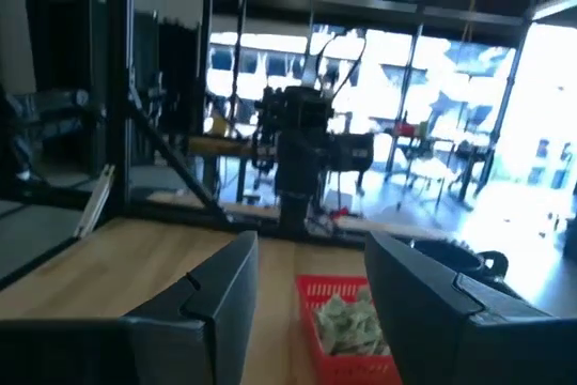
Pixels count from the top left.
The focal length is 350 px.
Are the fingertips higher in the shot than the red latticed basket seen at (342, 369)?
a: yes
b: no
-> a
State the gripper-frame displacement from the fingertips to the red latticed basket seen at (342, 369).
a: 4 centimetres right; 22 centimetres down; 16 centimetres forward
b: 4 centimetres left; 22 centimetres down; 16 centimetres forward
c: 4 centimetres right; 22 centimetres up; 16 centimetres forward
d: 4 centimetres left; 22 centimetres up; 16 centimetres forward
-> a
